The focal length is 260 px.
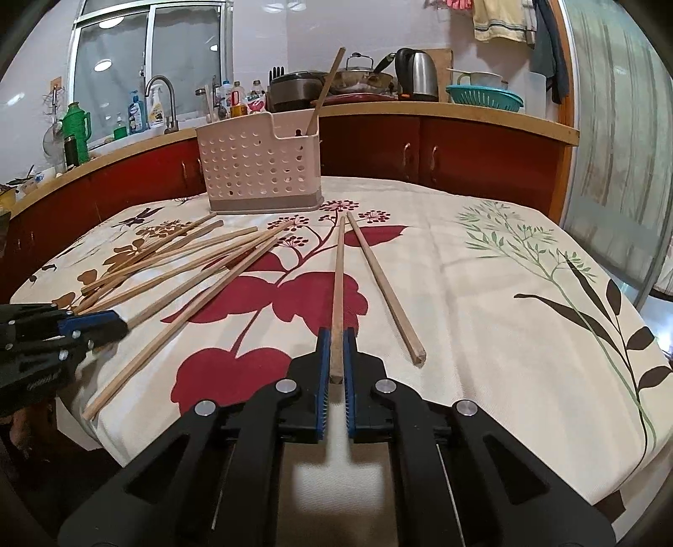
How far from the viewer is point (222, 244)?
283mm

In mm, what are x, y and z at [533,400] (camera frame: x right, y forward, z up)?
(110, 101, -72)

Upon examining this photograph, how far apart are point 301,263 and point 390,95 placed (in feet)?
3.48

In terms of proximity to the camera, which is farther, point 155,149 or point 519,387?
point 155,149

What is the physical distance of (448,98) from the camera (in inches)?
34.51

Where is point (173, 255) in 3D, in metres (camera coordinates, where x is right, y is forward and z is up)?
(-0.197, 0.267, 0.019)

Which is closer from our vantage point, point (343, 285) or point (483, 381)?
point (483, 381)

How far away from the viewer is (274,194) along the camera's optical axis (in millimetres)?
351

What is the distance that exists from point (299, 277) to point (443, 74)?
3.926 ft

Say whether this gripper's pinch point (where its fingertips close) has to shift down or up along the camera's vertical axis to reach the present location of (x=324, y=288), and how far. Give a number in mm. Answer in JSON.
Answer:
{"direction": "up", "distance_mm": 23}

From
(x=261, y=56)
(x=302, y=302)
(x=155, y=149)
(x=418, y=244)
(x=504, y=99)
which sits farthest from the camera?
(x=261, y=56)

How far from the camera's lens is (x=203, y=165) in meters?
0.34

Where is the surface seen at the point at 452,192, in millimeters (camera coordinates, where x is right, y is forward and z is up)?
(310, 628, 212)

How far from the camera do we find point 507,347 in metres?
0.14

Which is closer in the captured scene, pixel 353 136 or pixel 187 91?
pixel 353 136

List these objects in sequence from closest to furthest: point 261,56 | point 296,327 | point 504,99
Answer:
point 296,327 < point 504,99 < point 261,56

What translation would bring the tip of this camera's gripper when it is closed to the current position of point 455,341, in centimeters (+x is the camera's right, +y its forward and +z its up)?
(7.3, 1.8, -0.7)

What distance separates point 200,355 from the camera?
0.14 meters

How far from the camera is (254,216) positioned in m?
0.36

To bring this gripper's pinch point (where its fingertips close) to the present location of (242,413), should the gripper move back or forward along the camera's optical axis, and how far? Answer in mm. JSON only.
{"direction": "back", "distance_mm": 65}

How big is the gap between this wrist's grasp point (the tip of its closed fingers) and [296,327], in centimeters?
4.7

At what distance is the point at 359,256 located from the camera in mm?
244

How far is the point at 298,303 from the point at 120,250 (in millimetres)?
328

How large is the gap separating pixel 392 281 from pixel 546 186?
0.55m

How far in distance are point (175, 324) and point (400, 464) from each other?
17.6cm

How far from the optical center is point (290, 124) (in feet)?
1.13

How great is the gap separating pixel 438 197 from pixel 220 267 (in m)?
0.35
